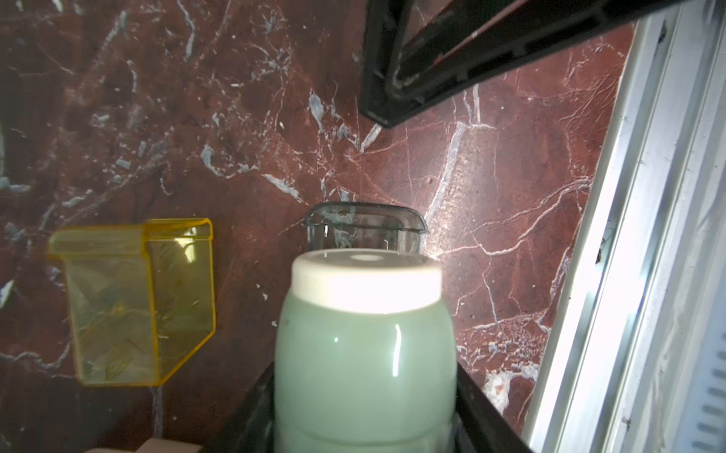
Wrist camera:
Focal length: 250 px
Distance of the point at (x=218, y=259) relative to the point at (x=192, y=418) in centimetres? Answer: 8.4 centimetres
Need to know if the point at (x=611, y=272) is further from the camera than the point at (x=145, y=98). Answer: Yes
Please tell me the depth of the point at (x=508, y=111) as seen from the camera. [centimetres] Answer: 14.9 centimetres
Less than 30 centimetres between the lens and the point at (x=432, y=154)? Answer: Yes
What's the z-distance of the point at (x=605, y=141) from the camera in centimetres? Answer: 15.4 centimetres
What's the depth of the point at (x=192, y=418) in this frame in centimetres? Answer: 14.0 centimetres
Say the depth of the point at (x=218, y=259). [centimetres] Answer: 13.9 centimetres
